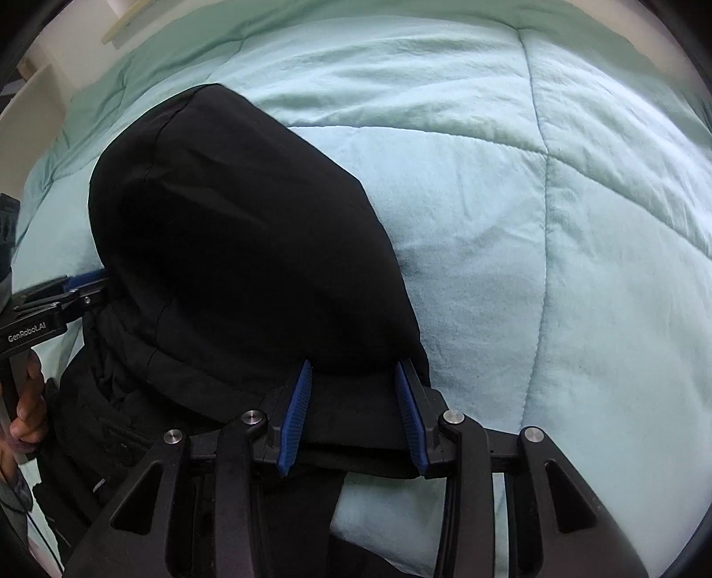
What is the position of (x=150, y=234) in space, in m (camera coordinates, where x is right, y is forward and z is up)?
(-0.104, 0.109, 0.030)

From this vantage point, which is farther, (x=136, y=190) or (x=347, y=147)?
(x=347, y=147)

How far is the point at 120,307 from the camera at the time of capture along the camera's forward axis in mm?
128

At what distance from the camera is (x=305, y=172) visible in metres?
0.10

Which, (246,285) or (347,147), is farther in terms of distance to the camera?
(347,147)

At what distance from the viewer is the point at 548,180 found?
0.13 meters

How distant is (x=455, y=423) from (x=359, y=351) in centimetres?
5.3

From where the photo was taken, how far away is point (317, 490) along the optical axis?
10.8 centimetres

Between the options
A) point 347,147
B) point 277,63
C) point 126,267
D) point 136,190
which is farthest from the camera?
point 277,63

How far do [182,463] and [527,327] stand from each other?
5.93 inches

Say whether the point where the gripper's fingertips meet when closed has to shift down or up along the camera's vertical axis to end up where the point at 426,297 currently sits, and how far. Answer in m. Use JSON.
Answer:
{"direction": "up", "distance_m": 0.035}

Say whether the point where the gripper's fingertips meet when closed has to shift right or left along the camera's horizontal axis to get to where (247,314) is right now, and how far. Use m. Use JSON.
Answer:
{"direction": "left", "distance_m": 0.049}

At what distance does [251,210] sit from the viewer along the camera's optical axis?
97mm

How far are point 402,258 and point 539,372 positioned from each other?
92 mm

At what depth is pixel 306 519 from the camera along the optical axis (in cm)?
10.1

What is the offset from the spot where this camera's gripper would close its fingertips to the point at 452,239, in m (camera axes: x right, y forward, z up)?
(0.049, 0.003, 0.064)

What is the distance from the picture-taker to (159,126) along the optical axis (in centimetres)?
8.4

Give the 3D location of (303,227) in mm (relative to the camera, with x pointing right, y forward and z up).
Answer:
(-19, 100, 25)

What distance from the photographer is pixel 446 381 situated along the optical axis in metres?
0.12

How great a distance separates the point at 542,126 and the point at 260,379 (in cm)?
24.5

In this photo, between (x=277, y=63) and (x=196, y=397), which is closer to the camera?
(x=196, y=397)

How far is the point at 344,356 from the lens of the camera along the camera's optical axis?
11.5cm

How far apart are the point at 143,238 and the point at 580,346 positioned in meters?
0.24

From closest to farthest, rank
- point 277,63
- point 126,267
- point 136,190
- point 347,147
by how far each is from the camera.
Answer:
point 136,190 < point 126,267 < point 347,147 < point 277,63

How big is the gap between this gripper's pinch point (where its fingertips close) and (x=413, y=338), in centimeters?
3.4

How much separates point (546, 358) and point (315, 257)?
12.1 cm

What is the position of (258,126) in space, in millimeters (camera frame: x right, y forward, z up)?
(-41, 96, 72)
